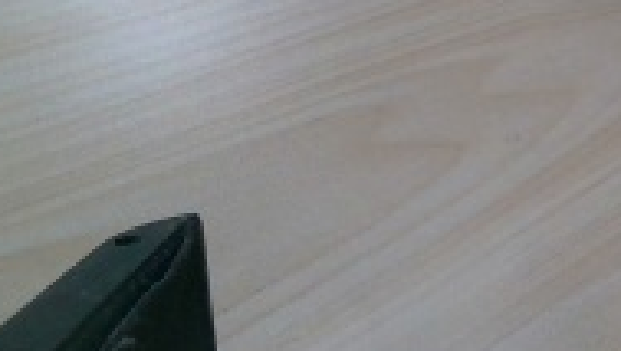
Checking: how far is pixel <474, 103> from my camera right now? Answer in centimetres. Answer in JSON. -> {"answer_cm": 19.0}
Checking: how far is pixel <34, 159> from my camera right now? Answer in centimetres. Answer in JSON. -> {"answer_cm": 17.7}
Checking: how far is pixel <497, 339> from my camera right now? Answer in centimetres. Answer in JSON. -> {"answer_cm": 14.5}
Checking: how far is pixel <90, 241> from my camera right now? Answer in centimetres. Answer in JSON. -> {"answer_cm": 16.2}
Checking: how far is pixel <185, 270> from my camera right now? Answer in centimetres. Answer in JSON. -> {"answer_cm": 9.1}
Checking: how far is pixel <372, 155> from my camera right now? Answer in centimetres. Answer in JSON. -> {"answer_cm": 17.8}
